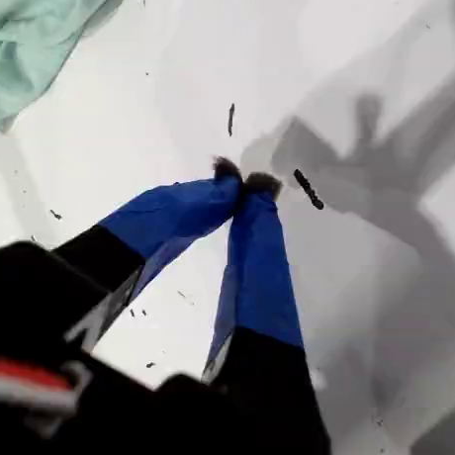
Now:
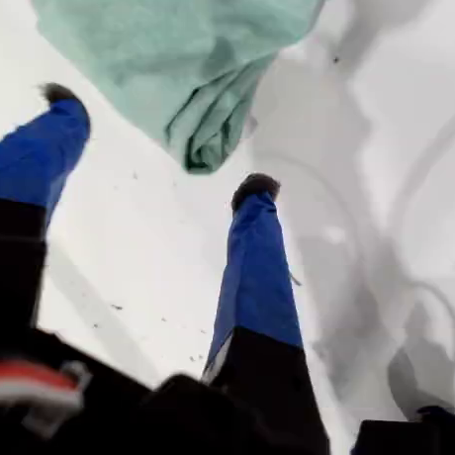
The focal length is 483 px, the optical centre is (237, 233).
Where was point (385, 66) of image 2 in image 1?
out of view
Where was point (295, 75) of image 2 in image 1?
out of view
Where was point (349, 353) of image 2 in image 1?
[336, 372]
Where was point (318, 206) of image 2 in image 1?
[303, 90]
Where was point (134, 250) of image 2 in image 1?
[65, 156]
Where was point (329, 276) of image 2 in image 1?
[313, 231]
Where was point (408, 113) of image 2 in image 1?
out of view
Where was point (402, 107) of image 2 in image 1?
out of view
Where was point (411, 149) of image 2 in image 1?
out of view
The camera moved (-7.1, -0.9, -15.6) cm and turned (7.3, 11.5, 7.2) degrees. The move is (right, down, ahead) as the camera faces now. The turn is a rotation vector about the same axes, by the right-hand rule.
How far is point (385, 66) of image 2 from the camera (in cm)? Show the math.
Match in image 1: out of view, so can't triangulate
Depth by eye ~ 26.8 cm
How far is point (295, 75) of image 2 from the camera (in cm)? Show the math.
Match in image 1: out of view, so can't triangulate
Depth by eye ~ 29.9 cm
